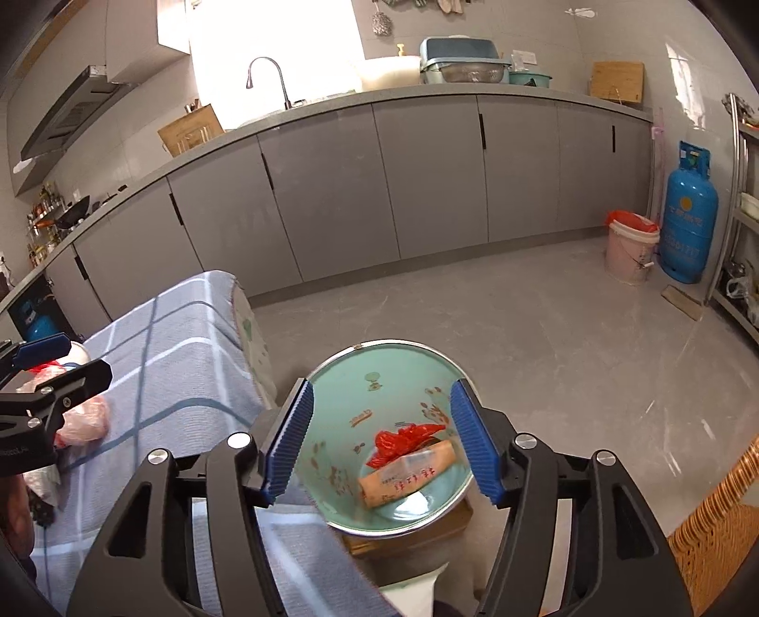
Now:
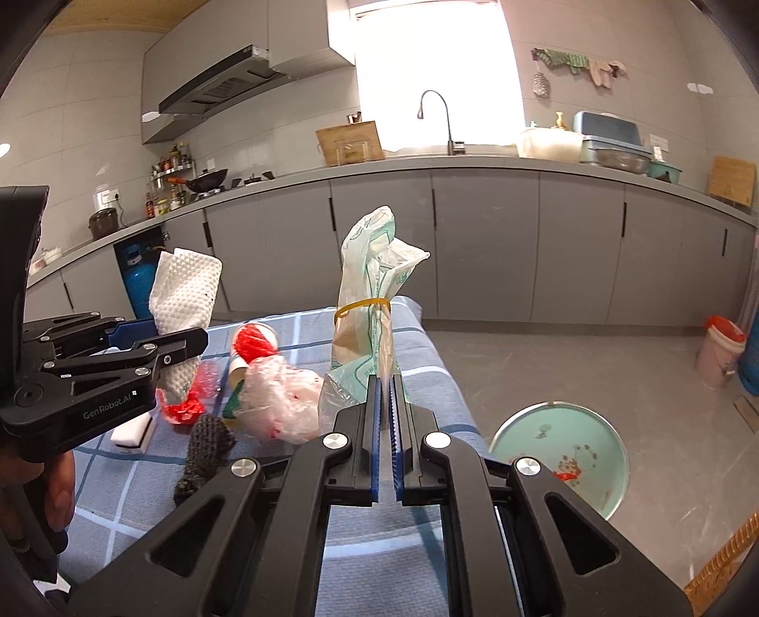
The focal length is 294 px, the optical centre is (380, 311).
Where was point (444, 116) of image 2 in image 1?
[278, 79]
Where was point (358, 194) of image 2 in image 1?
[194, 181]
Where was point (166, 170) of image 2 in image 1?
[39, 215]
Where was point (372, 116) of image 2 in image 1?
[208, 101]
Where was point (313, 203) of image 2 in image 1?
[158, 204]
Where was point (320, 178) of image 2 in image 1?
[158, 177]
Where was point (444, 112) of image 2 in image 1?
[277, 75]
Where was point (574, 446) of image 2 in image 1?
[425, 391]
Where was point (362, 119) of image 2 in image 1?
[199, 105]
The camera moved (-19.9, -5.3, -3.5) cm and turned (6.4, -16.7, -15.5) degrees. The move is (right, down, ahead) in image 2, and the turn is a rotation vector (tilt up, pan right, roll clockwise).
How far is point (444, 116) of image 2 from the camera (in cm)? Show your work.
Same point in image 1: (278, 79)
Lens distortion: too large to triangulate
Depth by eye: about 128.1 cm
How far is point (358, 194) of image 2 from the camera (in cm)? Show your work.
Same point in image 1: (194, 181)
Lens distortion: too large to triangulate
Depth by eye: about 114.4 cm
